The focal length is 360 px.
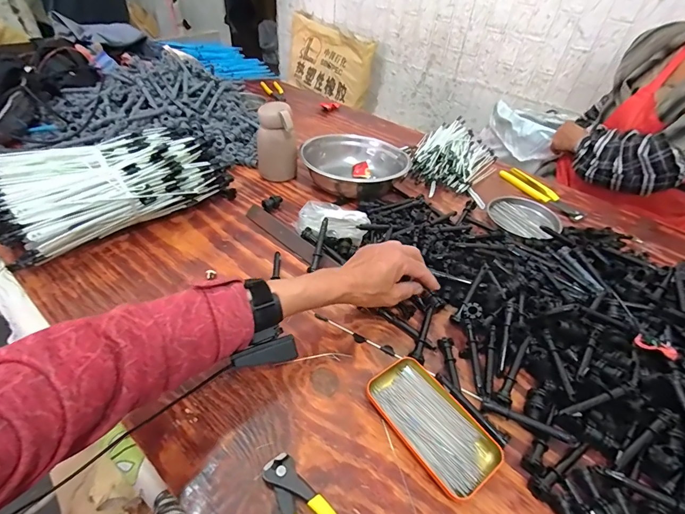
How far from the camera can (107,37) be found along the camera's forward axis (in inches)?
43.46

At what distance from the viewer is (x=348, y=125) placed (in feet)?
3.483

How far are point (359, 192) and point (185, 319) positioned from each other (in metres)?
0.458

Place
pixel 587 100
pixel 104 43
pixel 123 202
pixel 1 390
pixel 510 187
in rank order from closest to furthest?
pixel 1 390, pixel 123 202, pixel 510 187, pixel 104 43, pixel 587 100

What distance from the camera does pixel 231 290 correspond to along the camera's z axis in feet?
1.165

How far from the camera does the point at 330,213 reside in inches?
24.50

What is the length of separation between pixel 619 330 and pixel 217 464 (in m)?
0.523

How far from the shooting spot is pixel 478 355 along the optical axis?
1.524 ft

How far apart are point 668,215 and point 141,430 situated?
4.499 feet

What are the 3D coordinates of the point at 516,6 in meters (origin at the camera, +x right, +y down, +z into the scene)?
(0.713, -1.024, 1.463)

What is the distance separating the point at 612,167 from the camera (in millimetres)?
950

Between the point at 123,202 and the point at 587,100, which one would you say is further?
the point at 587,100

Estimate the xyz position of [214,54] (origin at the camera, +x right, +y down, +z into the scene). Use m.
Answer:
(-0.498, -0.788, 1.392)

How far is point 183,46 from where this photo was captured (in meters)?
1.291

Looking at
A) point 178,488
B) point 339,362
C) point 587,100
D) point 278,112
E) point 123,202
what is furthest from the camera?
point 587,100

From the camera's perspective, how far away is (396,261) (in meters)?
0.440

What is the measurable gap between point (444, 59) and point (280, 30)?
3.919 feet

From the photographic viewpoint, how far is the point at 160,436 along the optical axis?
14.82 inches

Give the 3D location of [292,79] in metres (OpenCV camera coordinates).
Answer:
(-0.315, -1.118, 2.248)

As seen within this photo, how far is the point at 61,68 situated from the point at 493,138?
1.428 metres

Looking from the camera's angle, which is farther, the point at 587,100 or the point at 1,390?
the point at 587,100

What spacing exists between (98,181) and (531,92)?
1665 millimetres

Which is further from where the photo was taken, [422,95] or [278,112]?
[422,95]
